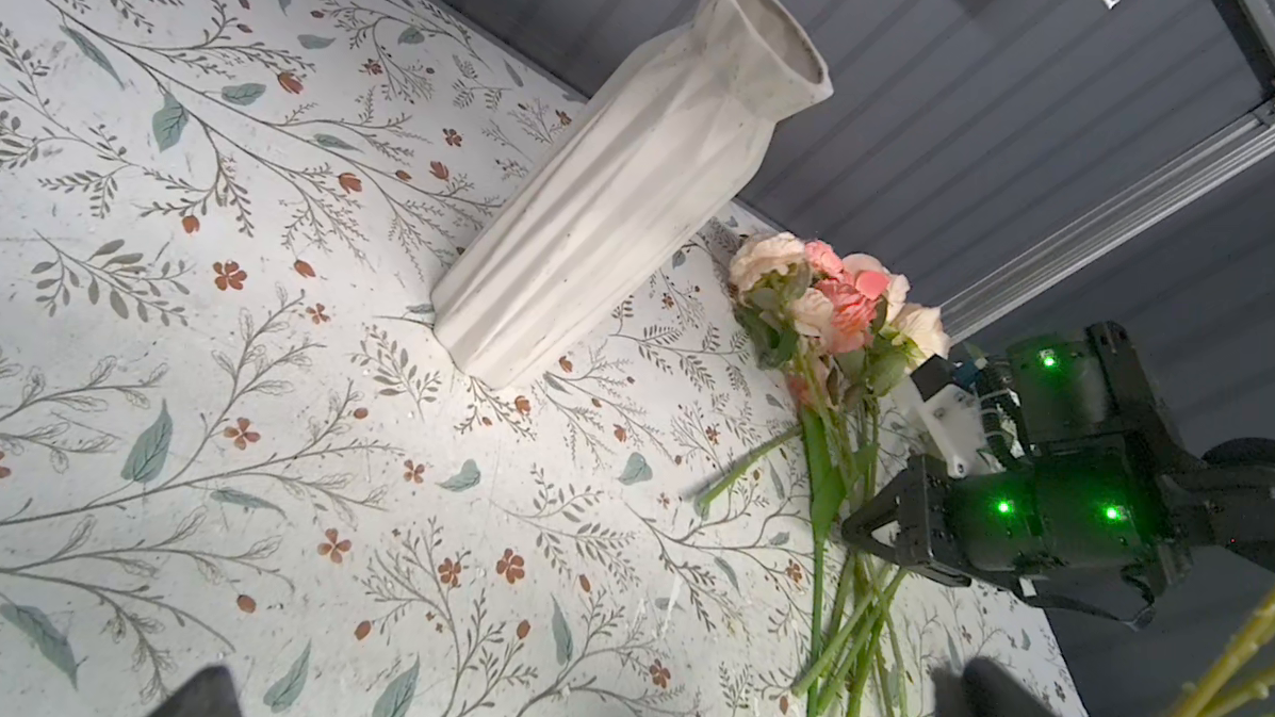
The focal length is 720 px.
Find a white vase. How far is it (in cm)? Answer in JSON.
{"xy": [667, 144], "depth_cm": 31.2}
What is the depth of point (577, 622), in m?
0.380
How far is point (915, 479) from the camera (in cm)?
48.3
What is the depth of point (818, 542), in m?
0.549
